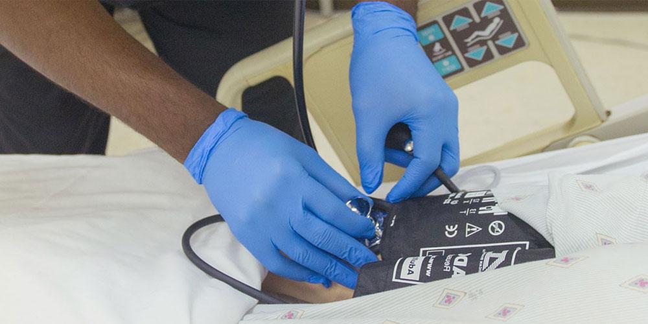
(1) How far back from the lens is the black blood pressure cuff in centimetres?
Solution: 81
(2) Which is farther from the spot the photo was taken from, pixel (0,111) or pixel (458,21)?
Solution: pixel (0,111)
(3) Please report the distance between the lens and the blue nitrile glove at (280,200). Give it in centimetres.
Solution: 83
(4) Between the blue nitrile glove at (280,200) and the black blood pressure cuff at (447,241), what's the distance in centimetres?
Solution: 15
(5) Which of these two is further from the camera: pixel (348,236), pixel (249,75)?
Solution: pixel (249,75)
